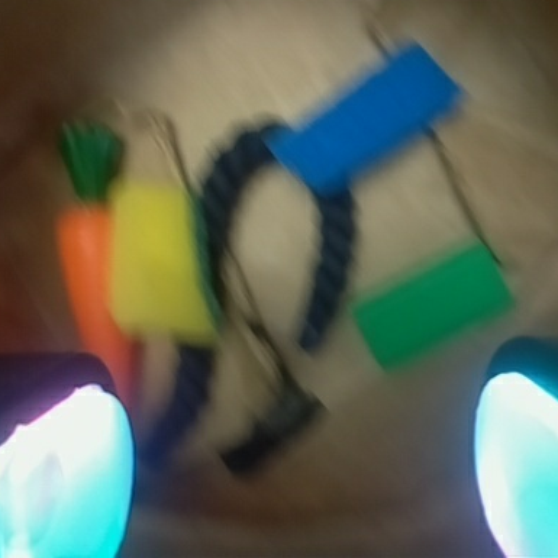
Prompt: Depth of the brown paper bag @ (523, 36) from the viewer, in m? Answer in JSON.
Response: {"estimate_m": 0.194}

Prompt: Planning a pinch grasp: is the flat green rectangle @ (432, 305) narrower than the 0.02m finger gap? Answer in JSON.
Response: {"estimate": false}

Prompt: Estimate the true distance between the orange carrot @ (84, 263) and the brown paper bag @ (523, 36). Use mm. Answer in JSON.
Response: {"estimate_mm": 201}

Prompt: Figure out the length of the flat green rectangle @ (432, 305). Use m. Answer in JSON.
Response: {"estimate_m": 0.062}

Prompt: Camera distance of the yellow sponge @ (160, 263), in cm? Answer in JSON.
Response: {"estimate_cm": 16.5}

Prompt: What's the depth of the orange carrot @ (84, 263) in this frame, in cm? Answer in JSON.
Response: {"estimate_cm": 18.6}

